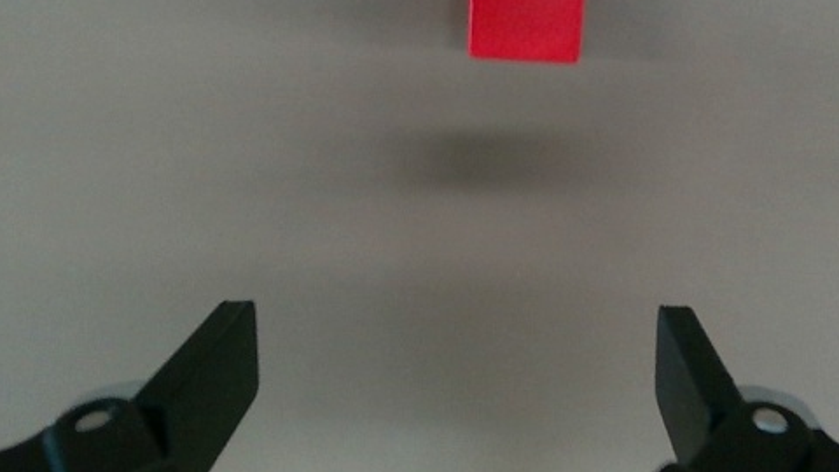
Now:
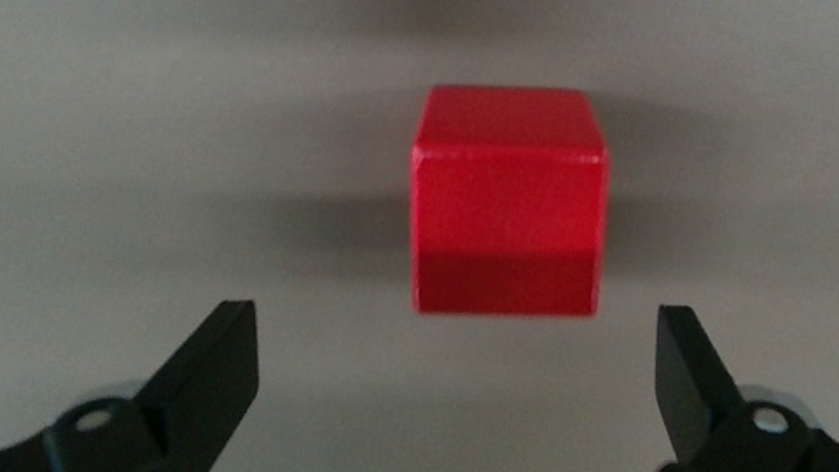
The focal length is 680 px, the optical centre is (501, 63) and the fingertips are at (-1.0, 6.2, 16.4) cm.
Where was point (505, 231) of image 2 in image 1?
[525, 6]
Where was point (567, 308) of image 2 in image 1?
[560, 55]
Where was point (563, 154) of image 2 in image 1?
out of view
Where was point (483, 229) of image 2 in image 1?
[511, 4]
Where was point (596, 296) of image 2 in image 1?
[578, 46]
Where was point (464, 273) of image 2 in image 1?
[499, 30]
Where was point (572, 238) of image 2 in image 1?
[565, 10]
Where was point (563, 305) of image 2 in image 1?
[558, 52]
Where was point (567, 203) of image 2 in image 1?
out of view
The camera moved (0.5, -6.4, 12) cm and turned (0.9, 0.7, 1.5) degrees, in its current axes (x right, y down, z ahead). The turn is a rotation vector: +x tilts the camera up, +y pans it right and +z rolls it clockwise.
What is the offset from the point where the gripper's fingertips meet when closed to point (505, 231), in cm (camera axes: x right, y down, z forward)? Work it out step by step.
Match in image 1: (525, 6)
Lens distortion: small
Without the rotation = (525, 6) rotated by (-0.9, -0.7, -1.5) degrees = (515, 16)
Disparity in y = 16 − 231 = -215 px
Pixels from centre = 16 − 63 = -47 px
Depth = (focal length × move down − pixels from centre × move ahead) / disparity = (680 × (-6.4) − (-47) × 12) / (-215) = (-4352 − (-564)) / (-215) = -3788 / (-215) = 17.6 cm
Right of the camera = (x − centre x) × depth / focal length = (505 − 501) × 17.6 / 680 = 0.1 cm
Down from the camera = (y − centre y) × depth / focal length = (231 − 63) × 17.6 / 680 = 4.3 cm
Offset = (right, down, depth) − fingertips = (0.1, 4.3, 17.6) − (-1.0, 6.2, 16.4) = (1.1, -1.9, 1.2) cm
Between the fingers? maybe
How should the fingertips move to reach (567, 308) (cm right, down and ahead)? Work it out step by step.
Match in image 1: (560, 55)
Lens distortion: small
Without the rotation = (560, 55) rotated by (-0.9, -0.7, -1.5) degrees = (552, 64)
Disparity in y = 64 − 308 = -244 px
Pixels from centre = 64 − 63 = 1 px
Depth = (focal length × move down − pixels from centre × move ahead) / disparity = (680 × (-6.4) − 1 × 12) / (-244) = (-4352 − 12) / (-244) = -4364 / (-244) = 17.9 cm
Right of the camera = (x − centre x) × depth / focal length = (567 − 501) × 17.9 / 680 = 1.7 cm
Down from the camera = (y − centre y) × depth / focal length = (308 − 63) × 17.9 / 680 = 6.4 cm
Offset = (right, down, depth) − fingertips = (1.7, 6.4, 17.9) − (-1.0, 6.2, 16.4) = (2.7, 0.2, 1.5) cm
Between the fingers? maybe
